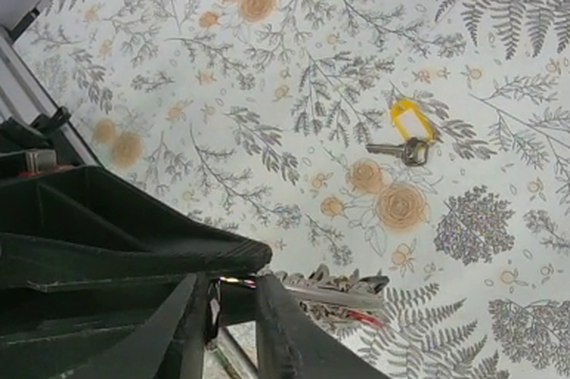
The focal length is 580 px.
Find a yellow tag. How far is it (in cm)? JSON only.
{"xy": [408, 117], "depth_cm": 49.0}
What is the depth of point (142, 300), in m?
0.172
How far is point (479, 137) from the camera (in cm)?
46.4
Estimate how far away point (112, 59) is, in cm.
65.2
